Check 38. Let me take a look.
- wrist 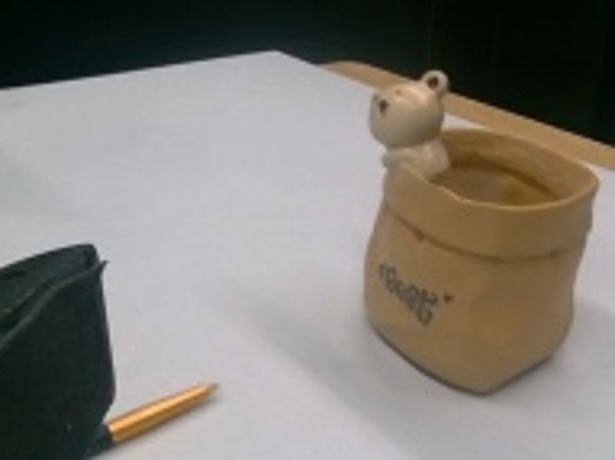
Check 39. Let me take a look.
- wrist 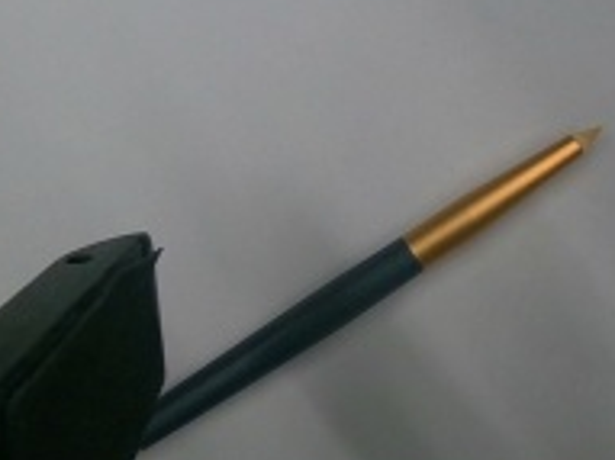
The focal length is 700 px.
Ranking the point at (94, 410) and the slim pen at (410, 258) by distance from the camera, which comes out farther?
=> slim pen at (410, 258)
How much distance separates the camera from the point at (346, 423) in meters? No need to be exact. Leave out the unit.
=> 0.13
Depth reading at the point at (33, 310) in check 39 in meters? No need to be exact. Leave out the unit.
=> 0.08
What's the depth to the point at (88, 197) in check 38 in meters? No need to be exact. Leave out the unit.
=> 0.40
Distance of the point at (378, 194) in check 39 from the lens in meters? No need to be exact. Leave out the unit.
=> 0.13
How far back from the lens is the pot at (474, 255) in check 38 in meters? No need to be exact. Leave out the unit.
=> 0.23
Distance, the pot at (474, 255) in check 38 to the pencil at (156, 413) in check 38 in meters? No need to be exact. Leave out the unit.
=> 0.12
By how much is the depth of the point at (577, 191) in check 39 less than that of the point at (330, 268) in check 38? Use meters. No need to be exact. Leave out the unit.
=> 0.21
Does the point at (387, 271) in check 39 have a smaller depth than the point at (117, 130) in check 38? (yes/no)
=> Yes.
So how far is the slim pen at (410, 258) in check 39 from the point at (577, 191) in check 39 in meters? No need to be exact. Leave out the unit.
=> 0.03
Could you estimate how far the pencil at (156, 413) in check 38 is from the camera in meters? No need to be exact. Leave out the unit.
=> 0.24
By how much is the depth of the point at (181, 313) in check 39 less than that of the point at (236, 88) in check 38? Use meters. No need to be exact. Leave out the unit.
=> 0.46
